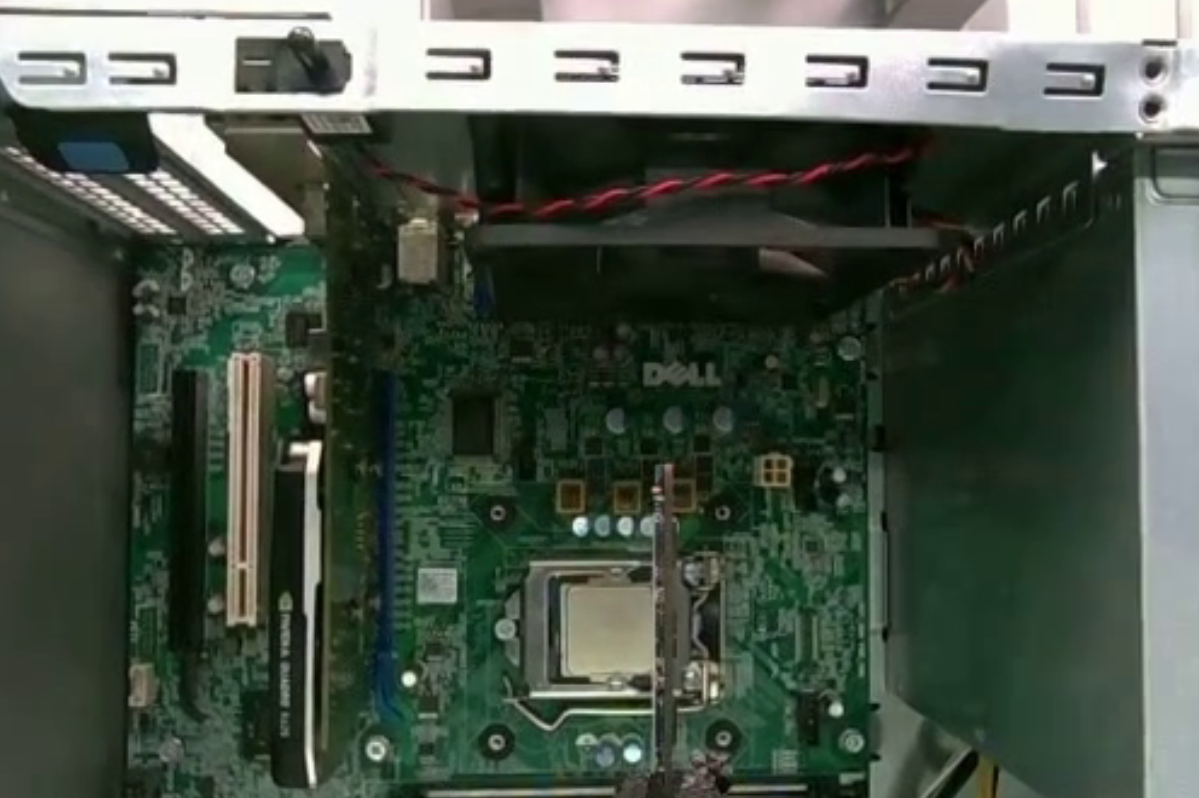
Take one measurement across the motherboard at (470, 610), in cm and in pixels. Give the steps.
True size ≈ 24.2 cm
Edge pixels: (134, 610), (866, 610)
Size in pixels = 866 − 134 = 732 px
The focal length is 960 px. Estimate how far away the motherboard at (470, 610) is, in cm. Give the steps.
Depth = focal length × true size ÷ size in pixels = 960 × 24.2 ÷ 732 = 31.7 cm
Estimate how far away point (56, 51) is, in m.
0.161
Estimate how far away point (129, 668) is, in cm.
30.8
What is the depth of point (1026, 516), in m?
0.231
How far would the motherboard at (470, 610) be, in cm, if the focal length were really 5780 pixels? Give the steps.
Depth = focal length × true size ÷ size in pixels = 5780 × 24.2 ÷ 732 = 191.1 cm
